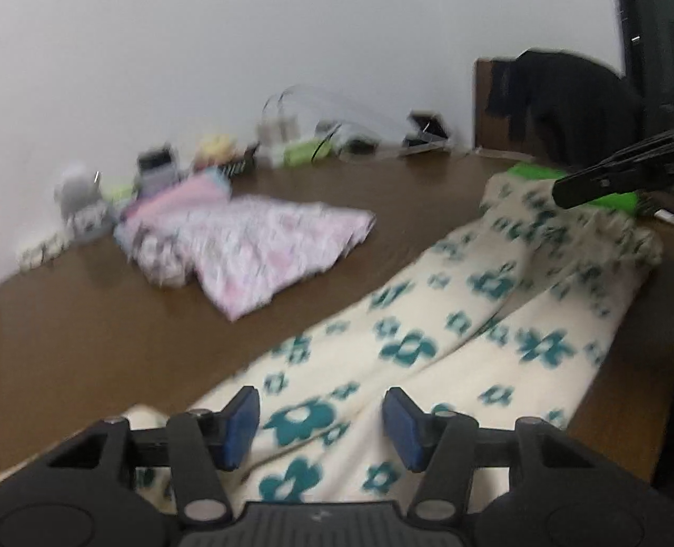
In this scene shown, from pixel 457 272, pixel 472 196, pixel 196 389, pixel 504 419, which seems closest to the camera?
pixel 504 419

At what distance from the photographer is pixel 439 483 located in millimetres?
64

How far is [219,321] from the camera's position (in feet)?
0.92

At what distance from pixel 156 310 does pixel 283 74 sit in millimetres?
655

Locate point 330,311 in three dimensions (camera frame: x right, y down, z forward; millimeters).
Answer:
(-4, 26, 270)

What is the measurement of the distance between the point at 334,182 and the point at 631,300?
417 mm

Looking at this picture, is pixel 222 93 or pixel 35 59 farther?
pixel 222 93

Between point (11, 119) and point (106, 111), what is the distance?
0.592ft

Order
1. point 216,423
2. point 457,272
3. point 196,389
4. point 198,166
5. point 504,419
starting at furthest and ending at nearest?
point 198,166
point 457,272
point 196,389
point 504,419
point 216,423

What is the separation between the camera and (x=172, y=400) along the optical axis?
21.0 centimetres

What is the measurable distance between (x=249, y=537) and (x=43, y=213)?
0.71 meters

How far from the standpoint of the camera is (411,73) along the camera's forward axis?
1.00 meters

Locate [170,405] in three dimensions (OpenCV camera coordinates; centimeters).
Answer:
(-9.9, 7.8, 20.6)

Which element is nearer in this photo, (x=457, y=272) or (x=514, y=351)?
(x=514, y=351)

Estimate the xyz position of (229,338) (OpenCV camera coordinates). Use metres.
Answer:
(-0.074, 0.045, 0.257)

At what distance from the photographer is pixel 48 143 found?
0.50 metres

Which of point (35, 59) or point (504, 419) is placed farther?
point (35, 59)

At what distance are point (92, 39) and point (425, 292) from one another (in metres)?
0.69

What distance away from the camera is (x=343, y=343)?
21.0cm

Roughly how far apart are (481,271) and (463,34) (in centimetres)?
122.1

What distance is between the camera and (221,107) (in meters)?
0.70

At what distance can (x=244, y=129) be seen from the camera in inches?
29.49

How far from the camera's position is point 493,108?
91.7 cm
